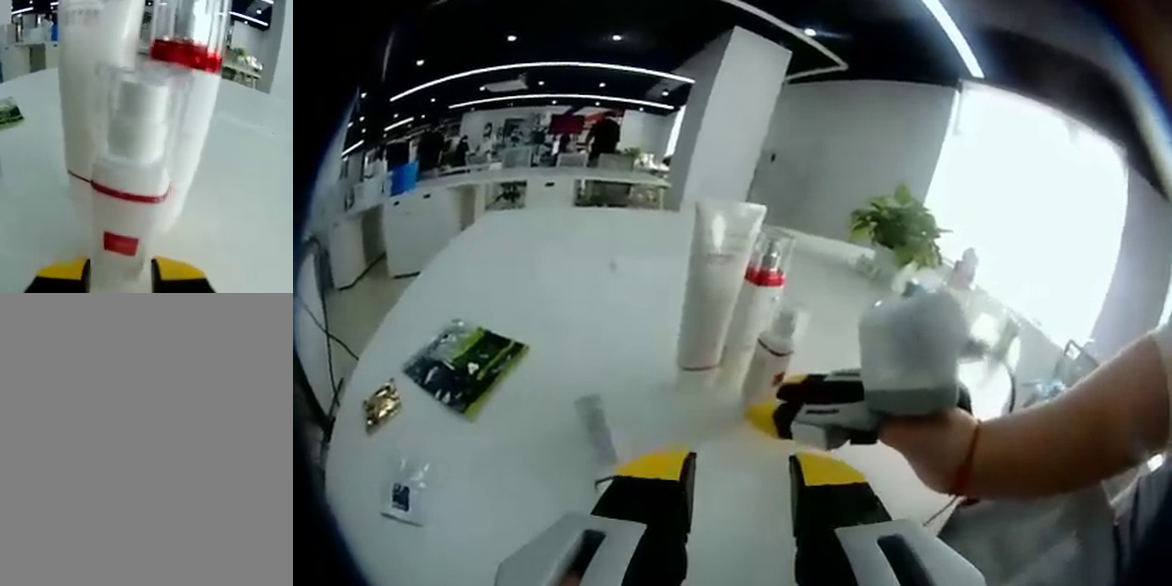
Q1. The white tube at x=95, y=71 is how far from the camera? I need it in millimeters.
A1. 103

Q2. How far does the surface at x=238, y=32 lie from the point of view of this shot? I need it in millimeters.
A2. 3922

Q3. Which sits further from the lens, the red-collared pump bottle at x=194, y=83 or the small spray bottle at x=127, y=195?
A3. red-collared pump bottle

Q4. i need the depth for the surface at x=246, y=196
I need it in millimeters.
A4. 211

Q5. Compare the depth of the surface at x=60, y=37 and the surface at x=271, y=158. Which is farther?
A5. surface at x=271, y=158

